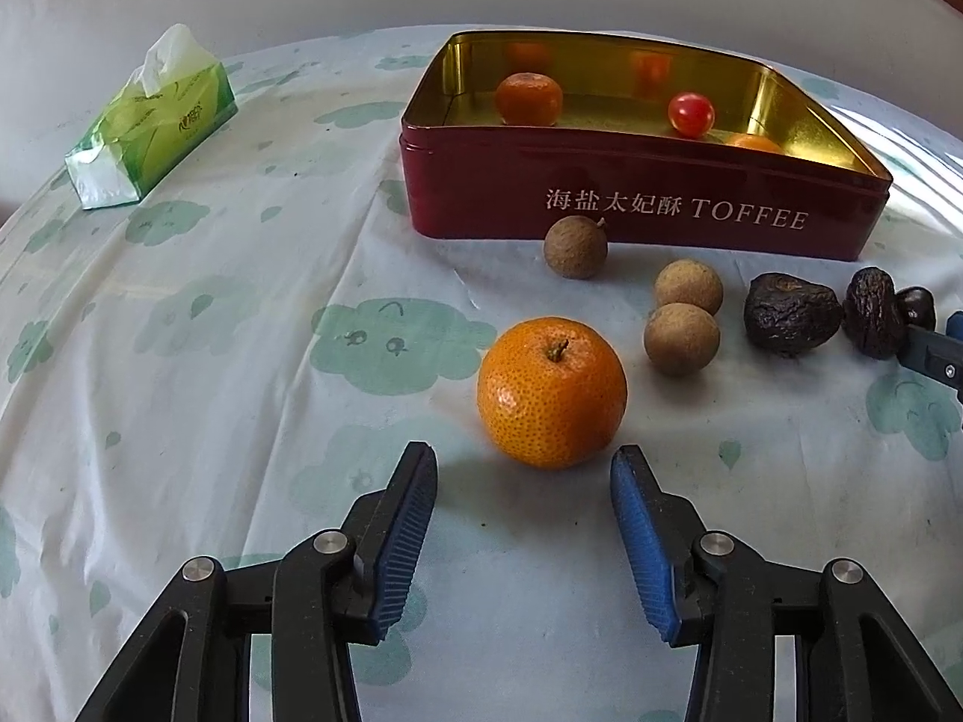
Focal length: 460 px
If each half of the frame held a separate inventory, which half's inventory, left or right, would contain the green tissue pack?
[A] left [B] right
[A] left
For a vector drawn from the mandarin at (549, 380) to the wrinkled dark fruit at (790, 316) in image coordinates, does its horizontal component point left or right?
[A] left [B] right
[B] right
With zero at the image's left edge, would a horizontal ruler reading at the wrinkled dark fruit at (790, 316) exceed one at the green tissue pack?
[A] yes [B] no
[A] yes
Moving your eyes upward from the bottom of the picture, which do you hit first: the wrinkled dark fruit at (790, 316) or the green tissue pack?
[A] the green tissue pack [B] the wrinkled dark fruit
[B] the wrinkled dark fruit
Suppose a person claims the wrinkled dark fruit at (790, 316) is closer to the lens than the green tissue pack. Is that person right or wrong?
[A] wrong [B] right
[B] right
